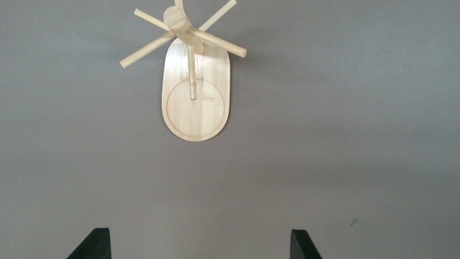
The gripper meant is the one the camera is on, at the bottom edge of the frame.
[INFO] the bamboo rack seen at x=192, y=69 forward offset from the gripper tips along the approach axis (mm): 304
[INFO] vertical error from the gripper's centerline to the bamboo rack seen at x=192, y=69, wrist view (mm; positive means down): -129
[INFO] the bamboo rack seen at x=192, y=69 left-right relation to gripper: left
